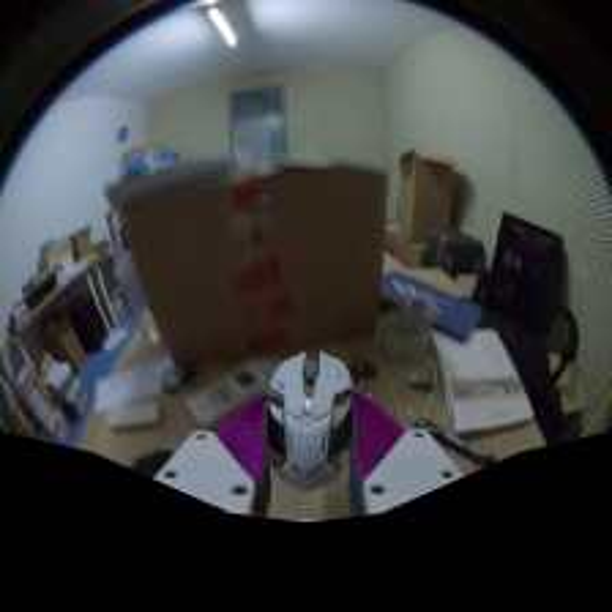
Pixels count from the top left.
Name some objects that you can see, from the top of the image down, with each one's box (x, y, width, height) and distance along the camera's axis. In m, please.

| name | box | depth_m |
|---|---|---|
| blue box | [120, 148, 58, 30] | 2.241 |
| tall cardboard box | [396, 150, 58, 93] | 1.579 |
| large cardboard box | [107, 167, 278, 196] | 0.350 |
| blue box | [382, 273, 99, 69] | 0.456 |
| clear plastic container | [380, 309, 54, 71] | 0.392 |
| white book | [432, 331, 101, 103] | 0.284 |
| white paper sheet | [93, 358, 79, 55] | 0.335 |
| white remote control | [186, 361, 90, 65] | 0.358 |
| white remote control | [107, 402, 54, 27] | 0.293 |
| black pen | [418, 418, 77, 46] | 0.236 |

